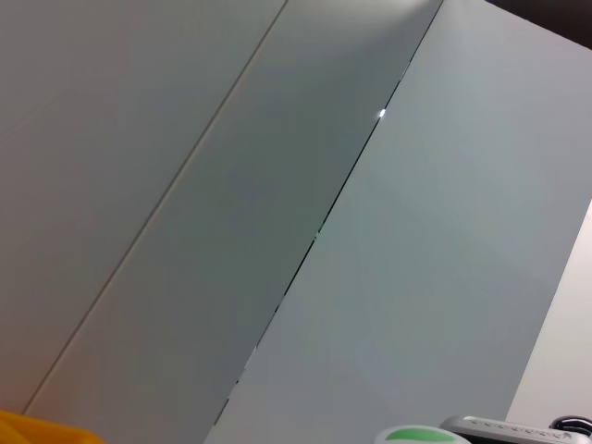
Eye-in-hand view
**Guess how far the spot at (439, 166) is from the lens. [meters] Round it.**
1.02 meters

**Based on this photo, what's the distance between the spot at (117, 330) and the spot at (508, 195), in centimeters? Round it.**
71 centimeters

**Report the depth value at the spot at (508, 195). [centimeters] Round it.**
99 centimeters

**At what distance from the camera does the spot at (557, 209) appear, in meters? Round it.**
0.98 meters

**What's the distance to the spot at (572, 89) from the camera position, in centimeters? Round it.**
106 centimeters

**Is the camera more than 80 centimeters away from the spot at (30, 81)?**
No

